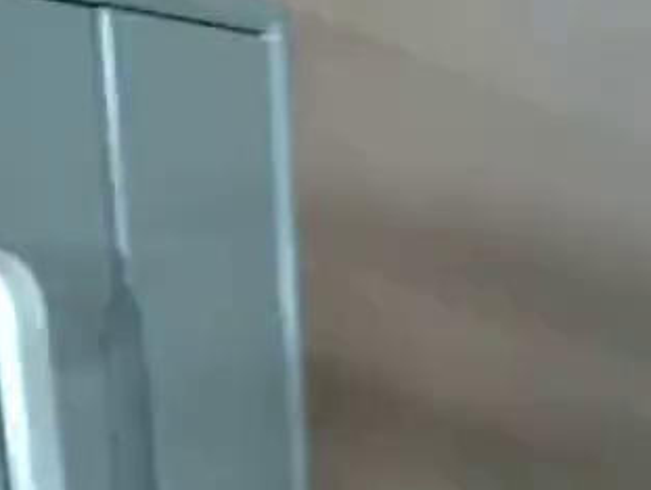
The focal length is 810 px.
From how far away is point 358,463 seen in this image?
0.452m

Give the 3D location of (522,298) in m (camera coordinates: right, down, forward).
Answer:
(0.096, 0.027, 0.411)

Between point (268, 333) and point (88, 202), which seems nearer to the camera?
point (88, 202)

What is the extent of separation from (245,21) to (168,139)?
93 mm

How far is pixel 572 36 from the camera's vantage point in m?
0.387

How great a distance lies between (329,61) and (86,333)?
213 millimetres

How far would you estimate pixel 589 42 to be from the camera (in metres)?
0.385

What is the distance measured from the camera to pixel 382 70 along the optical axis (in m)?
0.417

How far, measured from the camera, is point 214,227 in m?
0.363

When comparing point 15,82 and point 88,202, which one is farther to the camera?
point 88,202

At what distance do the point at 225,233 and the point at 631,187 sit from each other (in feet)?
0.616

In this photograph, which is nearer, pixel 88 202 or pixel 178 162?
pixel 88 202

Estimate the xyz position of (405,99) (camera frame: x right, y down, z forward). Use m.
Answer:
(0.039, -0.073, 0.415)

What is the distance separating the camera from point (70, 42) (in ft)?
0.876

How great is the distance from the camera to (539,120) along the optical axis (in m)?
0.397

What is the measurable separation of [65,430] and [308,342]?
0.661 feet

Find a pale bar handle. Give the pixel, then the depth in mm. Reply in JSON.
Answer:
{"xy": [15, 451], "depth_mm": 203}

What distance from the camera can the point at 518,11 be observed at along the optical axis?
39.3cm
